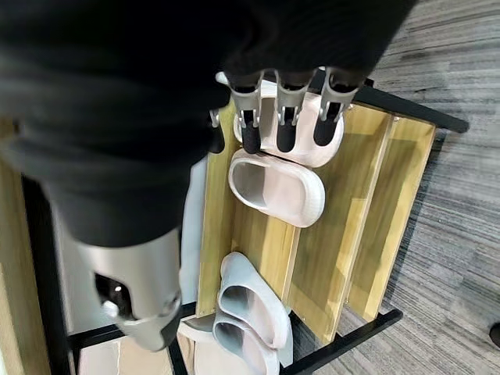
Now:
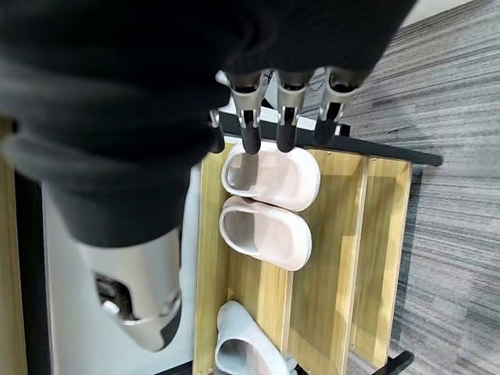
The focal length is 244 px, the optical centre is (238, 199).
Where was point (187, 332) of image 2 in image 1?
[191, 276]
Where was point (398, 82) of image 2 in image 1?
[435, 33]
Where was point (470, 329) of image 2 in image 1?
[463, 295]
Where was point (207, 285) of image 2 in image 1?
[213, 236]
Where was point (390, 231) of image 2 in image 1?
[400, 197]
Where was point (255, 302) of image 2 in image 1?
[259, 254]
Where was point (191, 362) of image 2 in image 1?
[194, 303]
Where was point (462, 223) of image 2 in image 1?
[475, 195]
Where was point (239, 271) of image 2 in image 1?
[244, 224]
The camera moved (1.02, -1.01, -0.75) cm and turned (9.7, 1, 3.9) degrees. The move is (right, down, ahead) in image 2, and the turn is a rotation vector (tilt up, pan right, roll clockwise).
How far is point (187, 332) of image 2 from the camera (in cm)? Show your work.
Match in image 1: (191, 276)
Lens distortion: small
With the camera's turn undone = (191, 276) rotated by (-9.7, -1, -3.9) degrees = (190, 328)
Parallax in y = 328 - 332 = -4 px, too small to triangulate
Depth by eye ≈ 56.5 cm
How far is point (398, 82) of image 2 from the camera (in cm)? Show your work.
Match in image 1: (435, 33)
Lens distortion: small
With the camera's turn undone = (435, 33) rotated by (-9.7, -1, -3.9) degrees = (401, 78)
Parallax in y = 78 - 82 = -4 px, too small to triangulate
Depth by eye ≈ 65.8 cm
